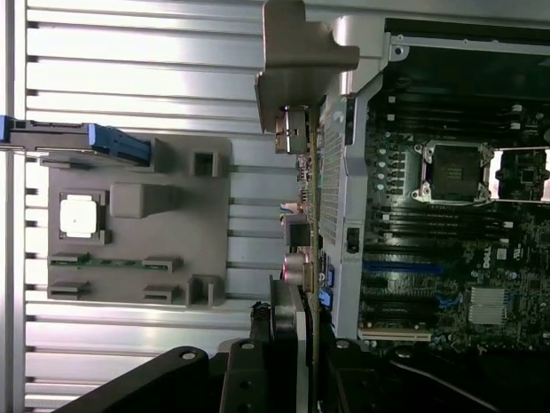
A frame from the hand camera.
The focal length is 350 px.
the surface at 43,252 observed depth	42.9 centimeters
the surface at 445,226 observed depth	41.7 centimeters
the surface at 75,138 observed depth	27.1 centimeters
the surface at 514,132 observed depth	41.3 centimeters
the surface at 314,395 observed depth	11.6 centimeters
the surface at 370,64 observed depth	26.3 centimeters
